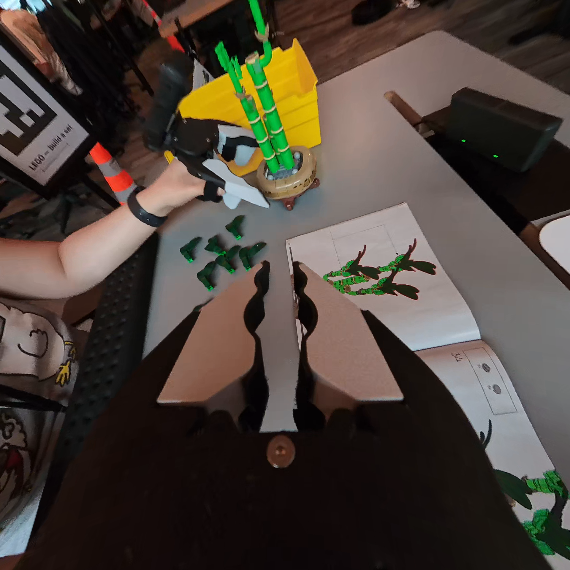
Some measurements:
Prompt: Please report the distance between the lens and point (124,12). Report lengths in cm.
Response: 465.8

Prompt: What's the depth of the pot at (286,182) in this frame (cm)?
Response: 35.2

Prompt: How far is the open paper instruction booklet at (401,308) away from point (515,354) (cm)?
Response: 10.0

